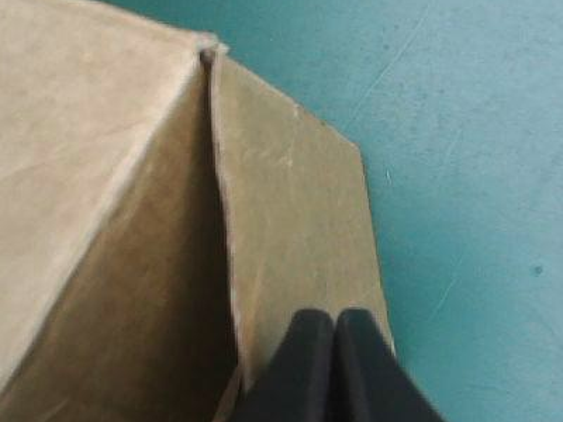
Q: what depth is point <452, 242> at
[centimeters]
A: 29.6 cm or so.
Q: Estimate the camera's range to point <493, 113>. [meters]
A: Depth: 0.292 m.
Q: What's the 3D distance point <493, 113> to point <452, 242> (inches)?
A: Somewhere around 2.3 in.
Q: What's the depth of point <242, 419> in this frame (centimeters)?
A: That's 8.5 cm.
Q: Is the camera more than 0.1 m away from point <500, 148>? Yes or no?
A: yes
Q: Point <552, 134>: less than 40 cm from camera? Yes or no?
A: yes
